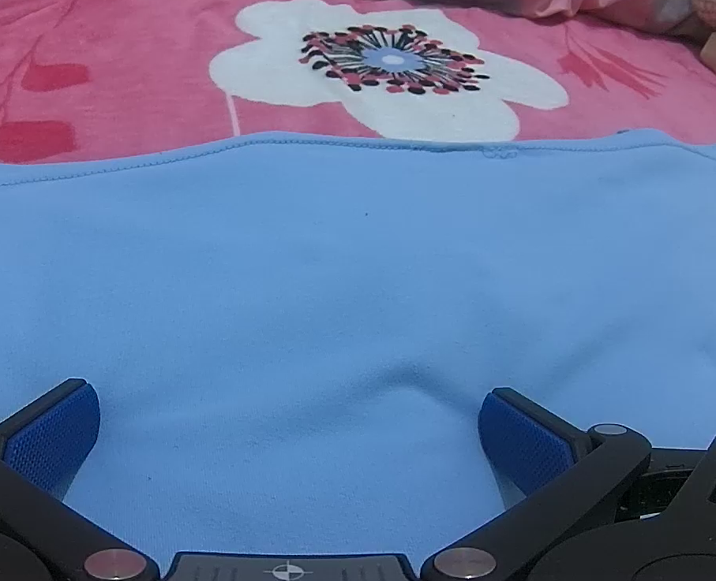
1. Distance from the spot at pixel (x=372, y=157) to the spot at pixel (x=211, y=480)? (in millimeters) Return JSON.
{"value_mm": 159}
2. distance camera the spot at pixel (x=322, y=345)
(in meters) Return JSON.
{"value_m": 0.160}
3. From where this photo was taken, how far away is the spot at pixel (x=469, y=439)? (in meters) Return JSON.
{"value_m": 0.143}
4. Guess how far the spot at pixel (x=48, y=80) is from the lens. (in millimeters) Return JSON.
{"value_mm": 308}
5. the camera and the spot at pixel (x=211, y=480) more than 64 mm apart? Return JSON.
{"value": true}
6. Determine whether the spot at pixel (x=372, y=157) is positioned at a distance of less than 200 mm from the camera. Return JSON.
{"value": false}
